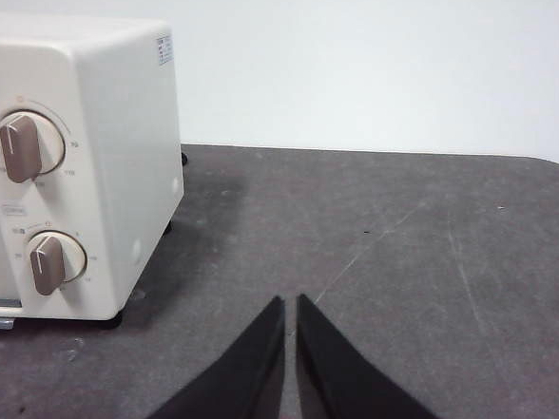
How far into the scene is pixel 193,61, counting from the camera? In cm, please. 66.6 centimetres
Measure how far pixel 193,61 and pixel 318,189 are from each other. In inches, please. 11.4 inches
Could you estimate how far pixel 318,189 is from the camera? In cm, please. 57.4 centimetres
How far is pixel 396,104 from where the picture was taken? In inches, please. 27.2 inches
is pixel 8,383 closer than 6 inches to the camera no
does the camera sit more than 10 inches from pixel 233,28 yes
